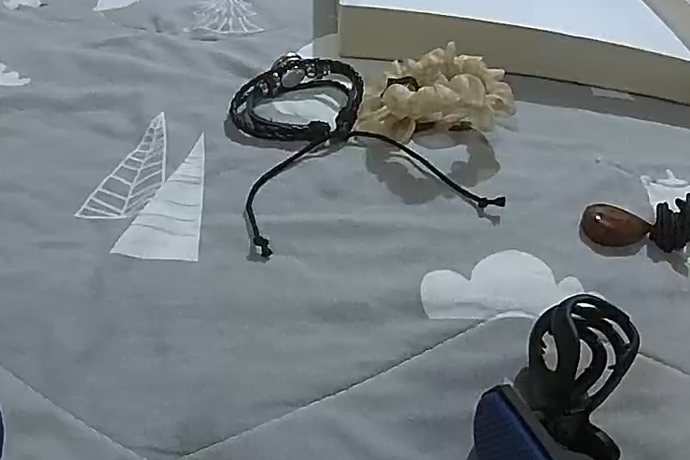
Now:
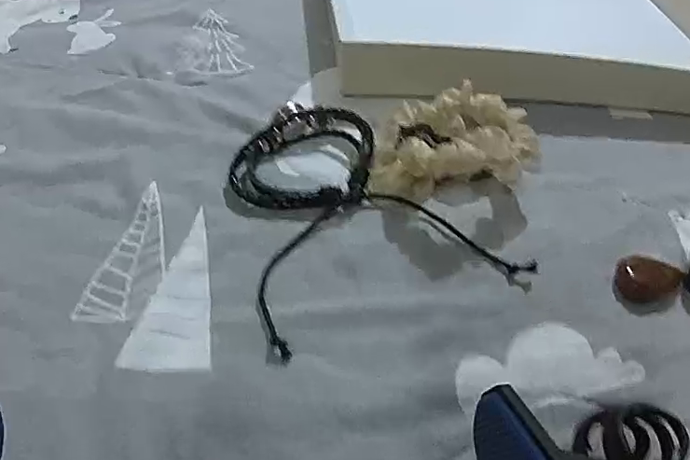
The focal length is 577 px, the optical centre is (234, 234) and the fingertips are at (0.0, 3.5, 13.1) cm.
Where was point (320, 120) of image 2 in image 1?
[316, 71]
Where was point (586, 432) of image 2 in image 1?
[540, 339]
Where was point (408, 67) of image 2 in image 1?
[402, 32]
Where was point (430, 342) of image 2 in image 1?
[400, 256]
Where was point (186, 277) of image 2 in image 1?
[183, 187]
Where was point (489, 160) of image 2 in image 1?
[464, 105]
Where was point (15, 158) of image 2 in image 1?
[38, 88]
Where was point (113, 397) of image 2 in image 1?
[106, 281]
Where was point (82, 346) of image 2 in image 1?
[83, 239]
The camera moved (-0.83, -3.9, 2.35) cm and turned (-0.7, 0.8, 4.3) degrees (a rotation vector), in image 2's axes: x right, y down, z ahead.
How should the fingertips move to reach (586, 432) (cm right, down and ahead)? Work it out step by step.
Match in image 1: (540, 339)
Lens distortion: too large to triangulate
Depth ≈ 15.9 cm
Right of the camera ≈ 11.8 cm
Down from the camera ≈ 6.6 cm
Offset = (right, down, depth) - fingertips = (11.8, 6.6, 15.9) - (0.0, 3.5, 13.1) = (11.8, 3.1, 2.8) cm
If I closed now, would that point be between the fingertips? no
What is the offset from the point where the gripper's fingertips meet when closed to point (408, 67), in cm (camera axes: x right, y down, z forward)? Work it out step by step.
Match in image 1: (402, 32)
Lens distortion: too large to triangulate
Depth ≈ 28.8 cm
Right of the camera ≈ 9.3 cm
Down from the camera ≈ -8.9 cm
Offset = (right, down, depth) - fingertips = (9.3, -8.9, 28.8) - (0.0, 3.5, 13.1) = (9.3, -12.4, 15.7) cm
If I closed now, would that point be between the fingertips? no
